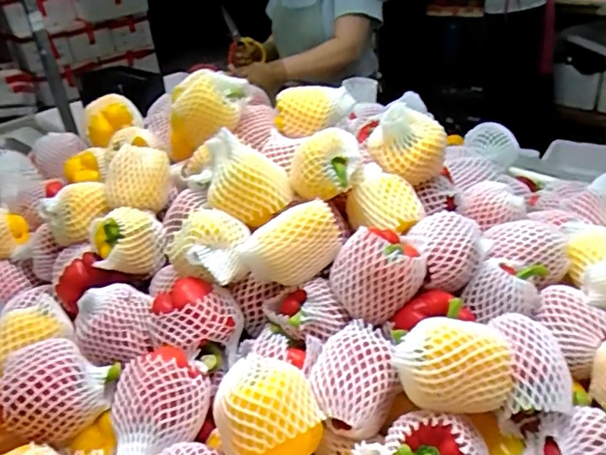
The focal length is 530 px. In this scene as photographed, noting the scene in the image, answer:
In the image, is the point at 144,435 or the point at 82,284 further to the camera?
the point at 82,284

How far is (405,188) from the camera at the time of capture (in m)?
0.687

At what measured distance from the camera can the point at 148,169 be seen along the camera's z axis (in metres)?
0.769

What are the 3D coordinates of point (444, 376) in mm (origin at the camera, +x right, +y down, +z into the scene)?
(129, 136, 488)

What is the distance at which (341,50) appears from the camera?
145.5 cm

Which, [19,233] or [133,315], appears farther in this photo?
[19,233]

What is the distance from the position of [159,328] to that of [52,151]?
0.555 m

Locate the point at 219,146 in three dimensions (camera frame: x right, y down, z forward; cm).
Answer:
(-11.1, -10.8, 70.9)

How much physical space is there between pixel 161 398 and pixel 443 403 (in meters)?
0.286

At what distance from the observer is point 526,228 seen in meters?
0.695

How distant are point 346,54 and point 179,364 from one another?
111.7 cm

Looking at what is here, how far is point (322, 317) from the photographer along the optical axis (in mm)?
623

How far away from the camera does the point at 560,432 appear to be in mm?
525

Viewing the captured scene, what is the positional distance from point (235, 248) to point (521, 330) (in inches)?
13.19

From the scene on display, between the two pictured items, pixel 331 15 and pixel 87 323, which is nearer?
pixel 87 323

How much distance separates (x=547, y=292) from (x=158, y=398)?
1.516 feet

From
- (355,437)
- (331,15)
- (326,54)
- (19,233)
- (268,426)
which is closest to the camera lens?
(268,426)

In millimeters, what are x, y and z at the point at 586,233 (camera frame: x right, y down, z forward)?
(387, 8, 730)

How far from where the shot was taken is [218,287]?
64.7 cm

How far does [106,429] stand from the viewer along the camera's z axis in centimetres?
62.1

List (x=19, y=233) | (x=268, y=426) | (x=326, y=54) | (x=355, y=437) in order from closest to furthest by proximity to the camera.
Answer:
(x=268, y=426)
(x=355, y=437)
(x=19, y=233)
(x=326, y=54)

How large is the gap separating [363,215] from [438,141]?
138mm

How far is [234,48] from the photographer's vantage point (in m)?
1.595
